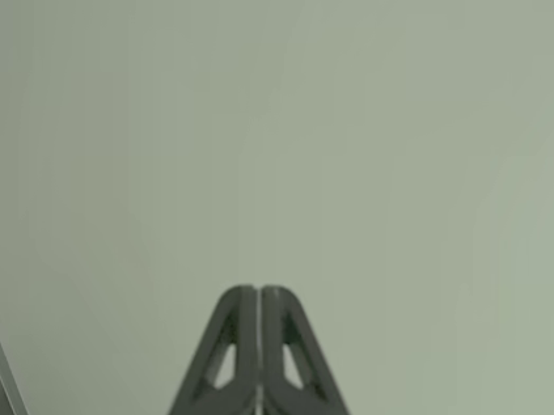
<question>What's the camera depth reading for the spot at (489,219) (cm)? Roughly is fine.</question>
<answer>66 cm.</answer>
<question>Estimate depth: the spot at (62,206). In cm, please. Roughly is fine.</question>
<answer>68 cm.</answer>
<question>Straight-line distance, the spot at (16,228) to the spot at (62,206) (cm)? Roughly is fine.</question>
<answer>6 cm.</answer>
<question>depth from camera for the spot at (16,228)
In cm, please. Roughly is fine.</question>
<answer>70 cm.</answer>
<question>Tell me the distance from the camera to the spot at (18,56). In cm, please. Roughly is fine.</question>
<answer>61 cm.</answer>
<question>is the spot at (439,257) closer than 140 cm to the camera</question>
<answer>Yes.</answer>
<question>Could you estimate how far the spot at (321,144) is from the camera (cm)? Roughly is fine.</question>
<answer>64 cm.</answer>
